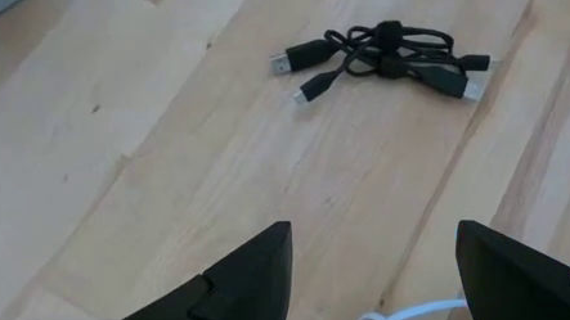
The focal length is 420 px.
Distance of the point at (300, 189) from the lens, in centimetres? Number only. 28.2
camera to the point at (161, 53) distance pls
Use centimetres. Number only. 29.7
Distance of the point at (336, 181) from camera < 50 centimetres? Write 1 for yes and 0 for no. 1
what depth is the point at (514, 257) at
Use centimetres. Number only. 7.7
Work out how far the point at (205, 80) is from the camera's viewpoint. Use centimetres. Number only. 29.4
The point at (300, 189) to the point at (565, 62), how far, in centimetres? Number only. 23.6
